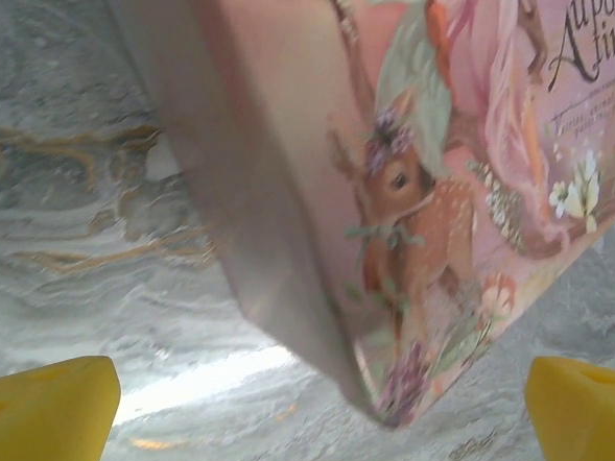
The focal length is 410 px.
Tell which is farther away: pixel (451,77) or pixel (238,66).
pixel (451,77)

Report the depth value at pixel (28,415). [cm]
6.8

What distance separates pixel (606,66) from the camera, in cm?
15.7

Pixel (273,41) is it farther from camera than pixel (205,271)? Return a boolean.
False

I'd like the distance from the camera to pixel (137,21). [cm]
12.3

